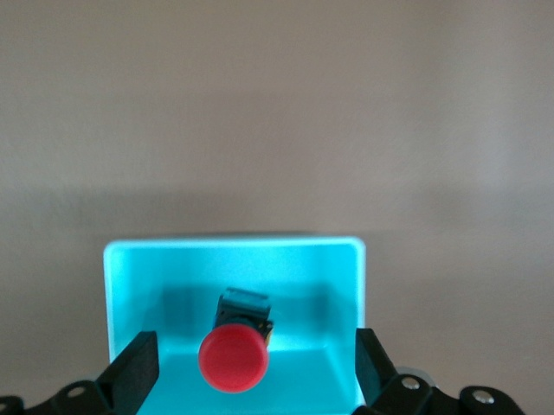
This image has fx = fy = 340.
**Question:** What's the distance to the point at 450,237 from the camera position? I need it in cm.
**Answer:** Around 25.8cm.

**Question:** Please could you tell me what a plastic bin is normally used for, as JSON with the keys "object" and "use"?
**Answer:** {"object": "plastic bin", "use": "holding or storing items"}

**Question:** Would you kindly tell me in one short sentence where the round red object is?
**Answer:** The round red object is in the blue bin.

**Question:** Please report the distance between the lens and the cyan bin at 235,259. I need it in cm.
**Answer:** Around 25.3cm.

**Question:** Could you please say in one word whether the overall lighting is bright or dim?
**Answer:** Dim

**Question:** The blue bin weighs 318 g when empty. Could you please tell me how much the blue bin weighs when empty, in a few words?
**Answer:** 318 g

